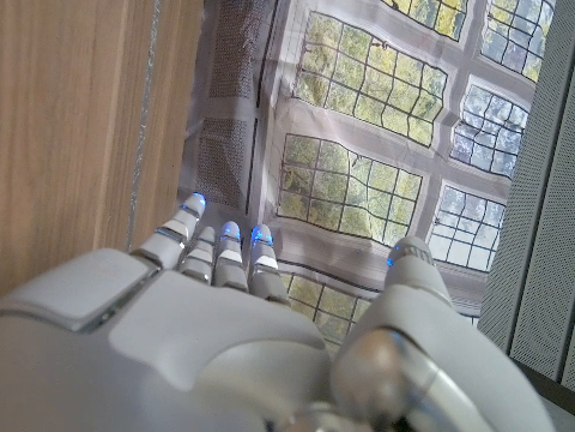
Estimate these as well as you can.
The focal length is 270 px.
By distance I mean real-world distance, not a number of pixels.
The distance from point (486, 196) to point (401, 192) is 24.6cm.
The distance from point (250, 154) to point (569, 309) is 144.5cm.
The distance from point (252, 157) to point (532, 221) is 146.2cm.
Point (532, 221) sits 136.9cm from the camera.
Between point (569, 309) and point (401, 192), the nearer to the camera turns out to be point (401, 192).
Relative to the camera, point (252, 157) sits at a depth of 55.8cm.
